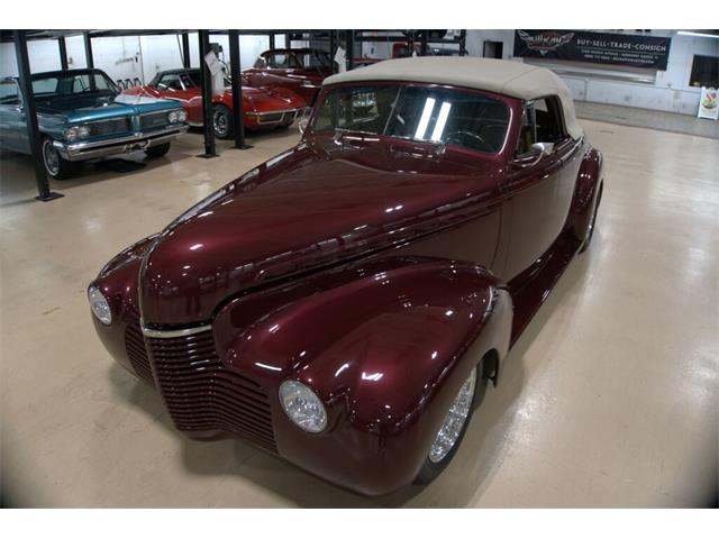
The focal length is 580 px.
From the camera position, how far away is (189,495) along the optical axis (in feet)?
7.98

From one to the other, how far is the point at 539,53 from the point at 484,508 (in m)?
17.2

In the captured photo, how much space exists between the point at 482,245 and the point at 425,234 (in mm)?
492

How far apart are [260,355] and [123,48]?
1457 cm

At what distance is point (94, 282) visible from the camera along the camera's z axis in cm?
280

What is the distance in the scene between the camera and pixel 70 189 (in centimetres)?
699

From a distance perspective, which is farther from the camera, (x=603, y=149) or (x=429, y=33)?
(x=429, y=33)

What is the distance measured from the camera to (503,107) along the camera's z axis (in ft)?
10.5

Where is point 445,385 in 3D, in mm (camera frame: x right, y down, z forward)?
(308, 417, 2066)

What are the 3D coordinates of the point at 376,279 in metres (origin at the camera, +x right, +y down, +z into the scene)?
(0.07, 0.04, 2.46)

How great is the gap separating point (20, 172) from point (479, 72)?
693 centimetres

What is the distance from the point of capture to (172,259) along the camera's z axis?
222 centimetres

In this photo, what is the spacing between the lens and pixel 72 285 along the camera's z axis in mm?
4340

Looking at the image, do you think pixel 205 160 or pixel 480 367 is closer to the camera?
pixel 480 367

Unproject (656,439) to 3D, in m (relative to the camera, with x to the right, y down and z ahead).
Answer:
(1.44, 0.83, 2.80)

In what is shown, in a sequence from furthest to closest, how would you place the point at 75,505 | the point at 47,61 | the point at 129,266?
the point at 47,61 → the point at 129,266 → the point at 75,505

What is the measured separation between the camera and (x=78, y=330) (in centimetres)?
373

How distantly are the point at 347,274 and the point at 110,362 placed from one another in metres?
1.77

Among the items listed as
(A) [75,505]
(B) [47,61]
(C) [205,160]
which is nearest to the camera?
(A) [75,505]

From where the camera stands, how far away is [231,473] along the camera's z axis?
256 centimetres

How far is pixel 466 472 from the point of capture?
256 centimetres

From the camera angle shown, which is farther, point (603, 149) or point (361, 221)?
point (603, 149)

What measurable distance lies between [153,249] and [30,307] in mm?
2257
